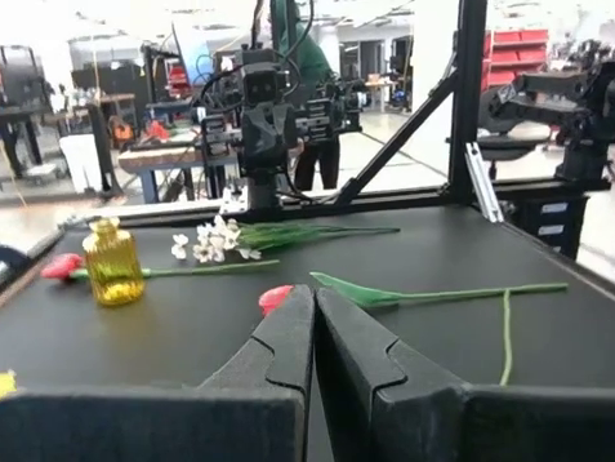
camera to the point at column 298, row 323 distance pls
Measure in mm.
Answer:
About 81 millimetres.
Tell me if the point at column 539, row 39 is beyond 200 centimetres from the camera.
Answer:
Yes.
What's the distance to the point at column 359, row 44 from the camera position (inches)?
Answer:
About 170.5 inches.
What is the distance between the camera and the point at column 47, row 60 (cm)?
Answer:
About 439.3 centimetres.
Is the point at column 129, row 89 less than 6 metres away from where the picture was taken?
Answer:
Yes.
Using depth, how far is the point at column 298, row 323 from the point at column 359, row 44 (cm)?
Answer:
About 469.7 centimetres.
